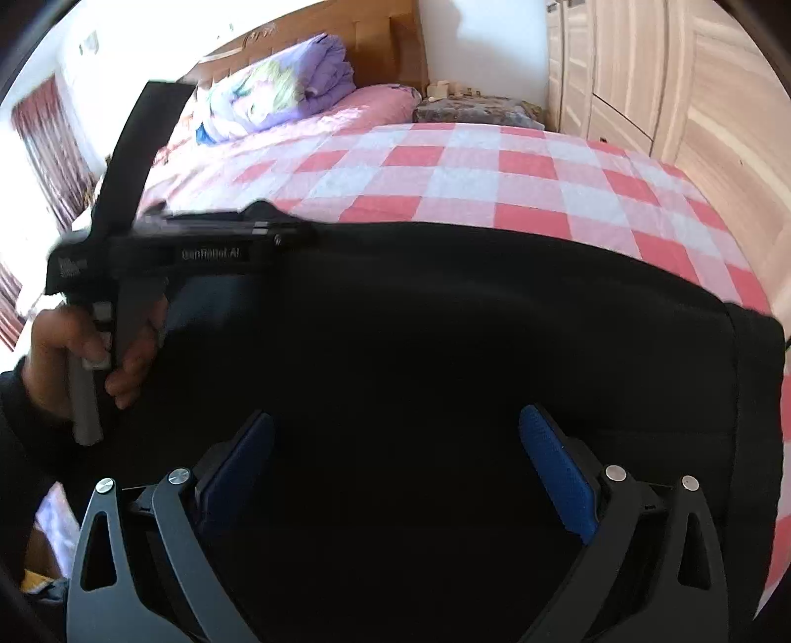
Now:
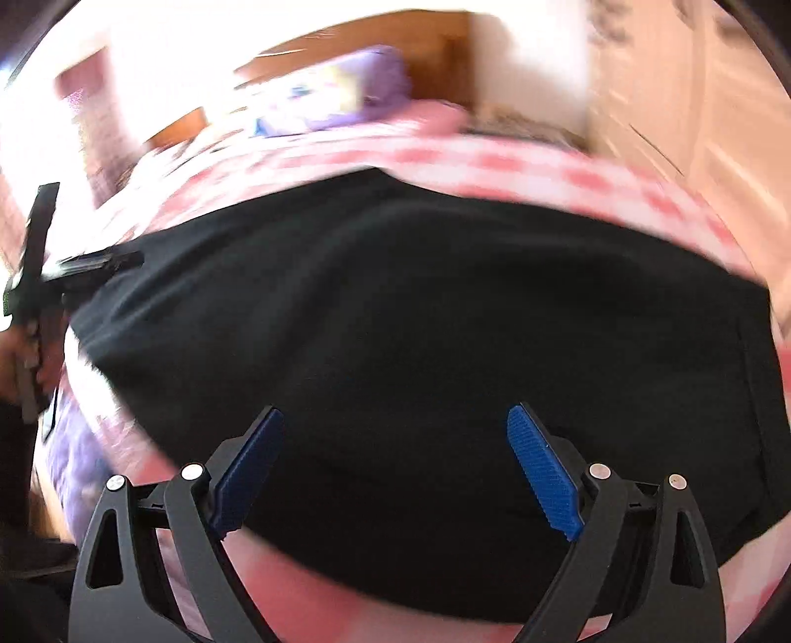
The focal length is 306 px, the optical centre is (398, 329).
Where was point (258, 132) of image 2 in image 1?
[205, 139]
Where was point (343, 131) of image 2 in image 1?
[280, 131]
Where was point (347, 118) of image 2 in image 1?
[288, 116]
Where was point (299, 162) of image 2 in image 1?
[205, 186]
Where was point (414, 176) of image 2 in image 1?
[301, 194]
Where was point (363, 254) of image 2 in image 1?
[196, 343]
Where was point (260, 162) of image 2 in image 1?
[177, 187]
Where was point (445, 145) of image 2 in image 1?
[355, 142]
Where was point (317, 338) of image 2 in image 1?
[155, 456]
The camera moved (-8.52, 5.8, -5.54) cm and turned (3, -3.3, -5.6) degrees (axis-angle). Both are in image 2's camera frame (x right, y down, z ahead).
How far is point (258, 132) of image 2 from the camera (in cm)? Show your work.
Same point in image 1: (205, 139)
Lens distortion: too large to triangulate
Depth by eye: about 115.8 cm
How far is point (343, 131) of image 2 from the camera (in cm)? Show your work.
Same point in image 1: (280, 131)
Lens distortion: too large to triangulate
Depth by eye: about 97.8 cm
